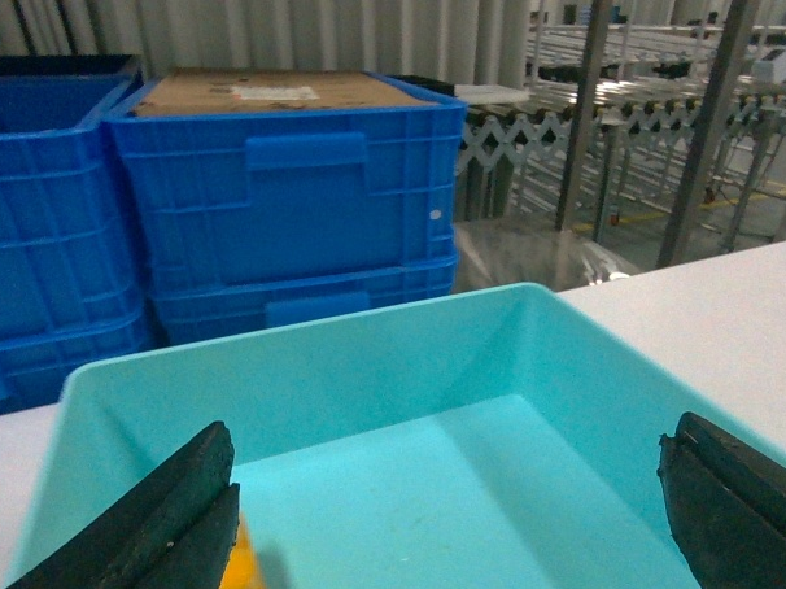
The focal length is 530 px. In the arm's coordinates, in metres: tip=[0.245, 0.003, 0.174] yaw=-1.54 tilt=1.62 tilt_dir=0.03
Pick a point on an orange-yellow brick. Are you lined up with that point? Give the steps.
Orange-yellow brick: at (247, 585)
Where the gripper would land if lowered vertically: below the picture
Gap right in the picture ≈ -0.078 m
Gap up in the picture ≈ 0.069 m
Picture right, in the arm's axes = (cos(yaw), sin(yaw)) = (cos(-1.54), sin(-1.54)) = (0.031, -1.000)
Picture up, in the arm's axes = (-sin(yaw), cos(yaw)) = (1.000, 0.031)
Move = gap right × picture right + gap up × picture up = -0.078 × (0.031, -1.000) + 0.069 × (1.000, 0.031) = (0.067, 0.080) m
New position = tip + move = (0.245, 0.003) + (0.067, 0.080) = (0.312, 0.083) m
Length of the move = √(0.067² + 0.080²) = 0.104 m
Lined up (within 0.02 m)? 0.104 ≥ 0.02, so no
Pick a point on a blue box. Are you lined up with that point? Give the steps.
Blue box: at (305, 214)
Where the gripper would land if lowered vertically: below the picture
Gap right in the picture ≈ -0.102 m
Gap up in the picture ≈ 0.410 m
Picture right, in the arm's axes = (cos(yaw), sin(yaw)) = (cos(-1.54), sin(-1.54)) = (0.031, -1.000)
Picture up, in the arm's axes = (-sin(yaw), cos(yaw)) = (1.000, 0.031)
Move = gap right × picture right + gap up × picture up = -0.102 × (0.031, -1.000) + 0.410 × (1.000, 0.031) = (0.407, 0.115) m
New position = tip + move = (0.245, 0.003) + (0.407, 0.115) = (0.652, 0.118) m
Length of the move = √(0.407² + 0.115²) = 0.423 m
Lined up (within 0.02 m)? 0.423 ≥ 0.02, so no
